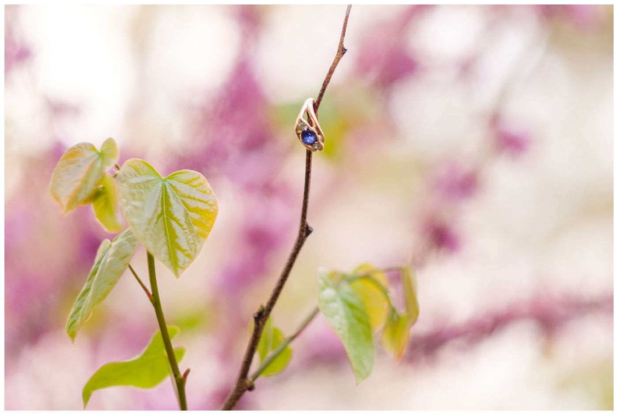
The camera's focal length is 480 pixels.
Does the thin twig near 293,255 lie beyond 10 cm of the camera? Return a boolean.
true
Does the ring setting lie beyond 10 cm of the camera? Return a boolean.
true
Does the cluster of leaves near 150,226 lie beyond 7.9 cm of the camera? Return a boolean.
true
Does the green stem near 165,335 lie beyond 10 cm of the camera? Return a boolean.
true
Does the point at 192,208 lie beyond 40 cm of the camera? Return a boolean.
false
